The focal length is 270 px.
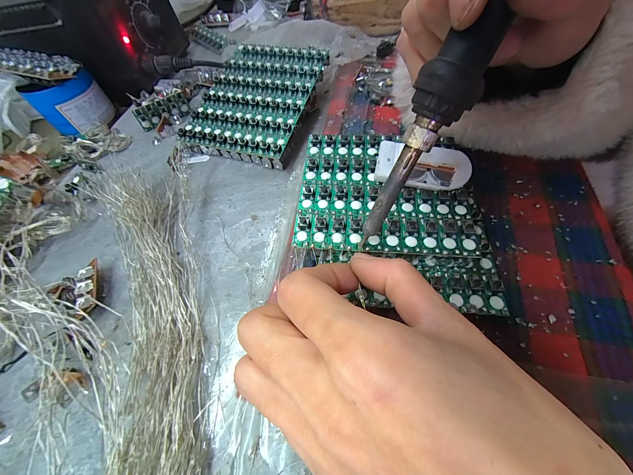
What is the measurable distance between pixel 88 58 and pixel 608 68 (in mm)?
366

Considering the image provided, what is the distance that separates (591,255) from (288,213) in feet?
0.616

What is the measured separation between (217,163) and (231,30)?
0.255 metres

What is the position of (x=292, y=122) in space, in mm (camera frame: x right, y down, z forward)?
(-19, -92, 216)

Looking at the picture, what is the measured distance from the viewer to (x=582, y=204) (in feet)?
0.587

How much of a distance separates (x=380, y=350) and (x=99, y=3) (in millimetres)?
329

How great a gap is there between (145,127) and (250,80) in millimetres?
106

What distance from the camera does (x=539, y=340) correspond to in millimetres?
137

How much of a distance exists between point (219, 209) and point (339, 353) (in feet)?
0.513

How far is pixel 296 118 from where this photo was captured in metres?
0.217

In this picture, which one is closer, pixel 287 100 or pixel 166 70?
pixel 287 100

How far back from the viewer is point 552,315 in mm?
143

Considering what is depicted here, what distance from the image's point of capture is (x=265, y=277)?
0.546ft

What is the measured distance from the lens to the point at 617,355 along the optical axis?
0.132m

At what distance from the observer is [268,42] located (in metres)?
0.264

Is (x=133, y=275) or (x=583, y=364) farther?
(x=133, y=275)

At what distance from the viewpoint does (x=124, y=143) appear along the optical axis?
23.6cm

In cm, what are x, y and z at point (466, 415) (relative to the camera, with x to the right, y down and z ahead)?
(3.5, 4.2, 6.3)

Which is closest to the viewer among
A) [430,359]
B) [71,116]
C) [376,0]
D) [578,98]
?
[430,359]

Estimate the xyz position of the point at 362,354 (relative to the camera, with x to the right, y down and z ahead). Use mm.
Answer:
(12, 30, 69)

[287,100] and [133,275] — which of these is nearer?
[133,275]

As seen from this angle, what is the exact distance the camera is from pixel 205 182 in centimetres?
21.3

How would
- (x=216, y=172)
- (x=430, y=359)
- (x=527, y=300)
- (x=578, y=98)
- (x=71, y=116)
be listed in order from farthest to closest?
(x=71, y=116)
(x=216, y=172)
(x=527, y=300)
(x=578, y=98)
(x=430, y=359)
